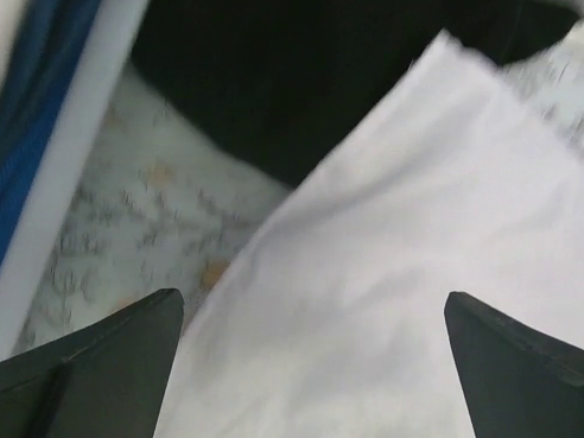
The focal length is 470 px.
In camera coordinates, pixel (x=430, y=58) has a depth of 22.3 centimetres.
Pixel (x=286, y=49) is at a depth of 22.8 centimetres.
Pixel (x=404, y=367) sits 27.3 centimetres from the camera.
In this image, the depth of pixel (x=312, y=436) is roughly 27.2 centimetres.
